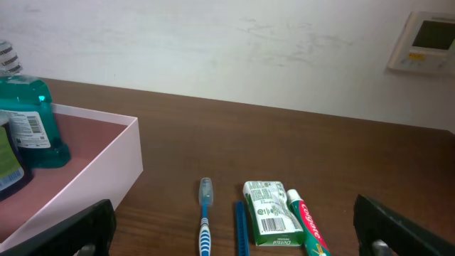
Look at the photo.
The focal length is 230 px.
1. In a mirrored copy of this image, which would be further right, the teal bottle at x=25, y=99 or the toothpaste tube at x=315, y=244?
the teal bottle
2. Which horizontal direction in the image must a gripper holding the teal bottle at x=25, y=99 go to deliver it to the blue comb at x=240, y=217, left or right?
right
3. Reading the photo row by row from the bottom, which of the blue comb at x=240, y=217 or the teal bottle at x=25, y=99 would you reach first?
the blue comb
4. Would pushing the toothpaste tube at x=315, y=244 toward the gripper mean moving it rightward in the camera's view?
no
